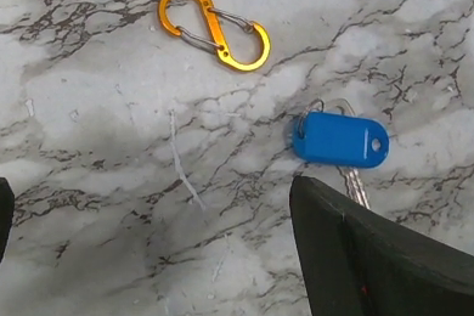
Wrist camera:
In the camera's view, would moving the gripper a little to the right bring it sideways nearer to the blue-tagged key near (325,137)?
A. yes
B. no
Answer: A
If this photo were mirrored left to right, would the blue-tagged key near (325,137) end up on the left half?
A. yes
B. no
Answer: A
